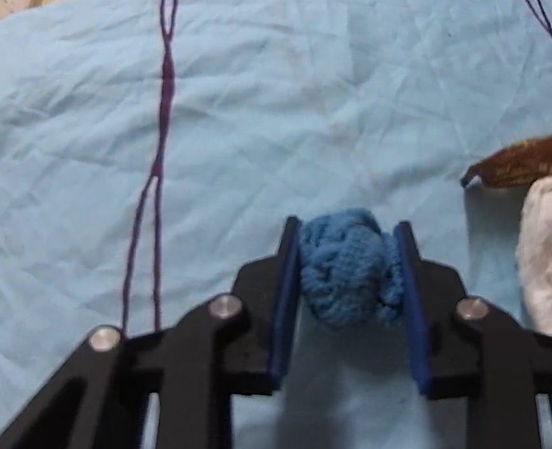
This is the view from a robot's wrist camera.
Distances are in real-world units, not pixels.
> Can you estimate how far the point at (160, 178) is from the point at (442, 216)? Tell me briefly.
4.1 inches
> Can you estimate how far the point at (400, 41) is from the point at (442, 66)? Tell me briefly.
0.9 inches
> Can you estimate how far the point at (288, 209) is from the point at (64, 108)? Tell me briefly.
4.4 inches
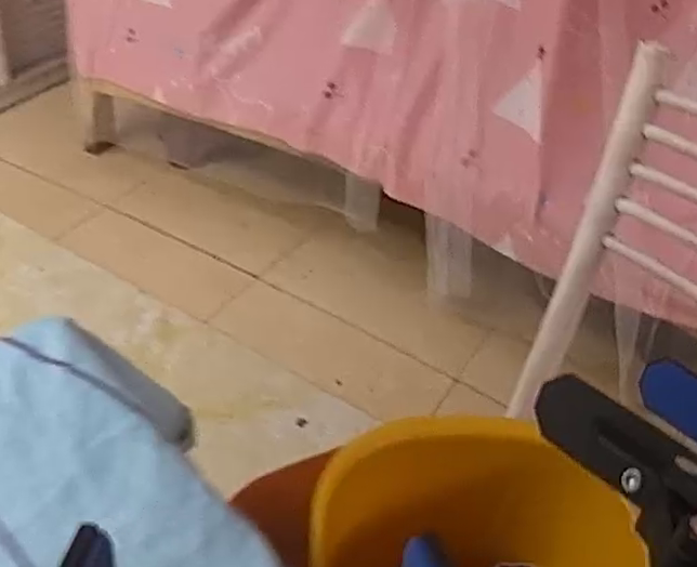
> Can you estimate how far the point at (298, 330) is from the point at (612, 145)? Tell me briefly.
37.1 inches
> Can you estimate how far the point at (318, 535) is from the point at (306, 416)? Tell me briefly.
34.7 inches
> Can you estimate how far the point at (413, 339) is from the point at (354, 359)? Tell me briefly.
5.9 inches
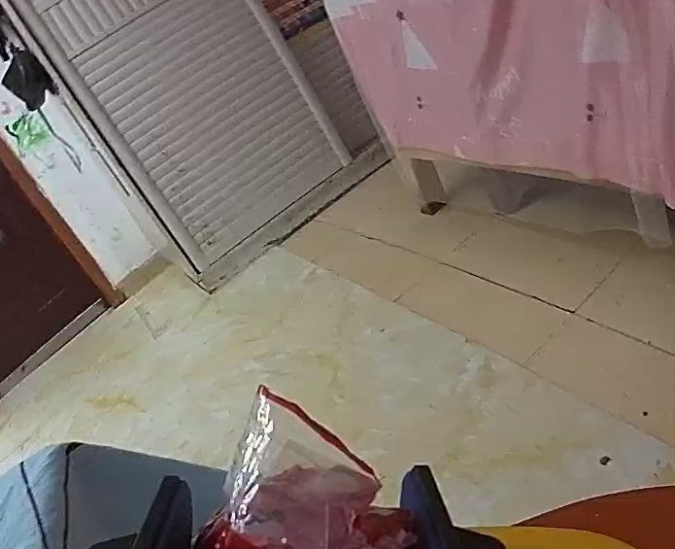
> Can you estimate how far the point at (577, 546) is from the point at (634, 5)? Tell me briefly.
40.7 inches
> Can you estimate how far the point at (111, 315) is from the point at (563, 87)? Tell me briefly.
84.1 inches
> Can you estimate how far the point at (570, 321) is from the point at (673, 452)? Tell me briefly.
17.1 inches
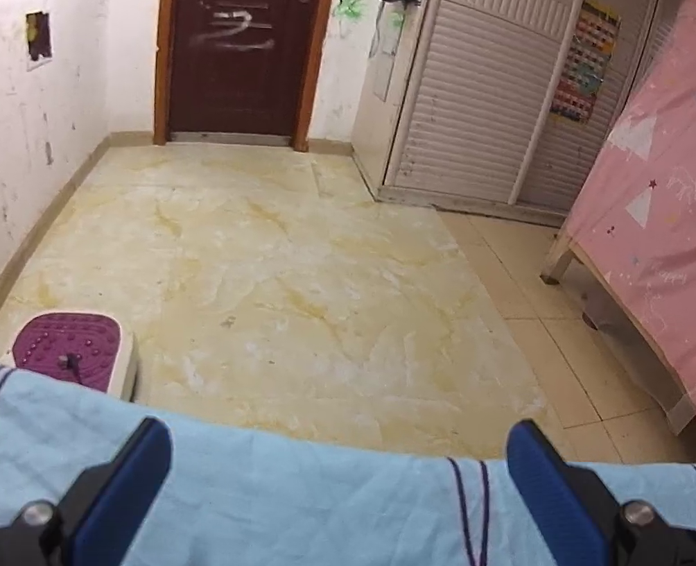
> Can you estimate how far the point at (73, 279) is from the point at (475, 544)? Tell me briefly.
57.7 inches
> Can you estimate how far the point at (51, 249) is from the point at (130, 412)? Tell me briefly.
61.9 inches
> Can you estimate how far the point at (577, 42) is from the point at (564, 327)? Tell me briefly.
55.9 inches
